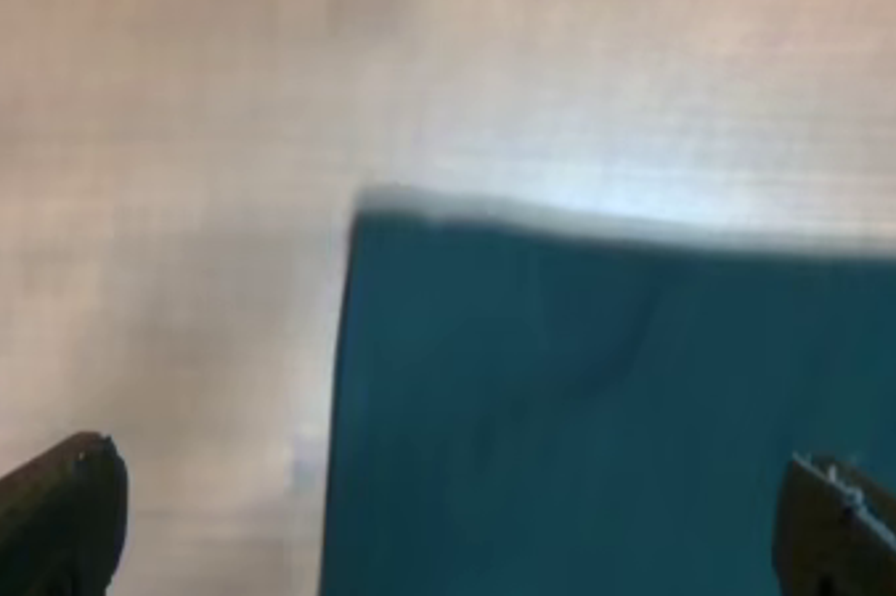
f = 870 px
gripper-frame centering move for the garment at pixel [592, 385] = Right: 2.1 in / down: 5.7 in
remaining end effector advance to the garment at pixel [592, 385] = 7.5 in
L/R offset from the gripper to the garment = Right: 2.1 in
